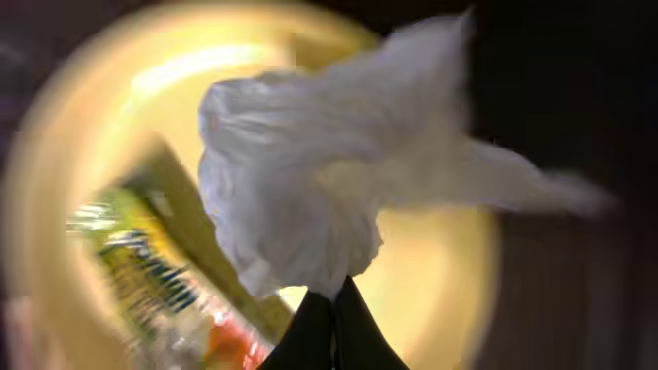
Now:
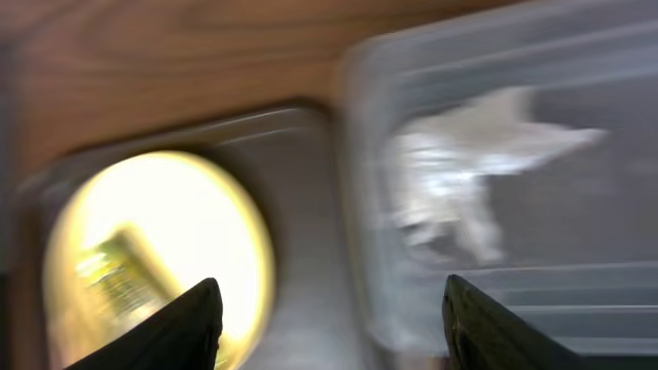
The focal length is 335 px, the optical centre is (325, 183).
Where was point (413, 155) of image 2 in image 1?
out of view
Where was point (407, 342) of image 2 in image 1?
out of view
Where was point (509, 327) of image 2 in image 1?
on the gripper
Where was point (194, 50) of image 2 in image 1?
out of view
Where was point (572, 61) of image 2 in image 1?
out of view
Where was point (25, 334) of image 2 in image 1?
out of view
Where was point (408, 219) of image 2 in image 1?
out of view
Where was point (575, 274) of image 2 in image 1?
out of view
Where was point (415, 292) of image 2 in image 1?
out of view
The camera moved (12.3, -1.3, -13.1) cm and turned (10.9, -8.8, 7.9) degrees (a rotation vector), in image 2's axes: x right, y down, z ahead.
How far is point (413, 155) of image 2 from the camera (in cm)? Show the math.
In image 1: out of view, so can't triangulate
Depth by eye ≈ 22.7 cm
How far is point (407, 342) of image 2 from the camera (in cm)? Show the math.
In image 1: out of view, so can't triangulate
Depth by eye ≈ 23.1 cm
